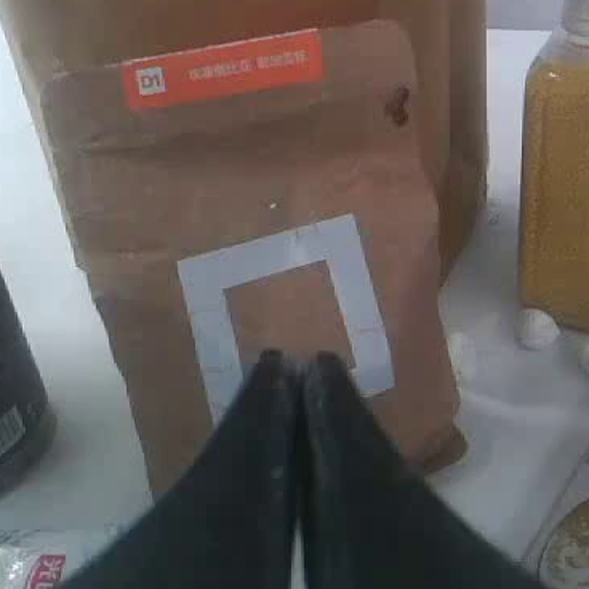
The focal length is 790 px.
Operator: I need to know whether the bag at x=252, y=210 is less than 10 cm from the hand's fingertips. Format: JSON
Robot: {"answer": false}
